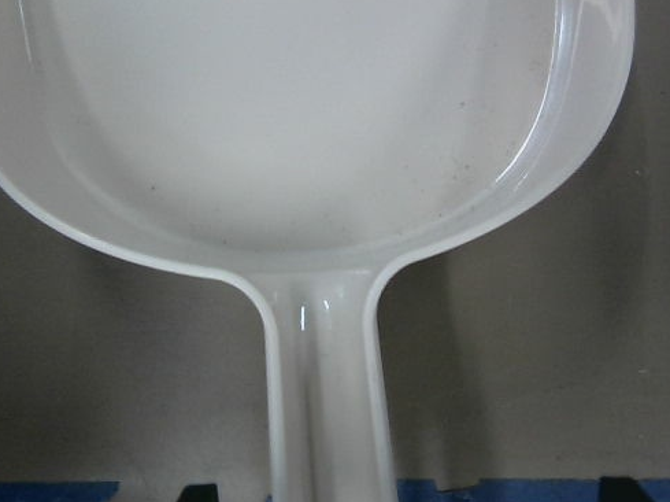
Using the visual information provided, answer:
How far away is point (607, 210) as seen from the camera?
9.26 inches

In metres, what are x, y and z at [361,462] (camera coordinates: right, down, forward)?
(0.006, 0.052, 0.155)

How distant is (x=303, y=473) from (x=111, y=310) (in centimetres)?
11.2

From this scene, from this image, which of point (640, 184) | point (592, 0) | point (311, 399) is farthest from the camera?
point (640, 184)

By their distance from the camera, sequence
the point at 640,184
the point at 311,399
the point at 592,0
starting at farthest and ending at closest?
the point at 640,184, the point at 592,0, the point at 311,399

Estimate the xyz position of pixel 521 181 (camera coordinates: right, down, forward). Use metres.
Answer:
(0.060, -0.022, 0.204)

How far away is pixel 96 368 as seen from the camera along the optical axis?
228 mm

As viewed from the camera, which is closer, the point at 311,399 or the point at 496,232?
the point at 311,399

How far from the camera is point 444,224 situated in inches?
9.02

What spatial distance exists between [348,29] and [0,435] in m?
0.19

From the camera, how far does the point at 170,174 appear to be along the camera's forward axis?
0.780 feet

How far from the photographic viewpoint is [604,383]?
0.23m

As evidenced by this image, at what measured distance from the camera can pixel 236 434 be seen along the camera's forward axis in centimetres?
22.4

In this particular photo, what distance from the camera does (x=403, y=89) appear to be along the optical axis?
0.24 metres

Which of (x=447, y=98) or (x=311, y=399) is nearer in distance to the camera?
(x=311, y=399)

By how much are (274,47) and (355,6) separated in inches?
1.38

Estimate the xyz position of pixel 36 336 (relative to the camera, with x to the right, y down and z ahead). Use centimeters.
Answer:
(-10.7, 3.1, 23.0)

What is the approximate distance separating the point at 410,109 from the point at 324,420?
0.13 m

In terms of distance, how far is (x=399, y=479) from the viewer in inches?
8.72

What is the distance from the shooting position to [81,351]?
9.03 inches

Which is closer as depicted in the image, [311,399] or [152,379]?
[311,399]

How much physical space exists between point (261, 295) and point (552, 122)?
0.12 meters

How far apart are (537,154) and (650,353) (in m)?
0.08
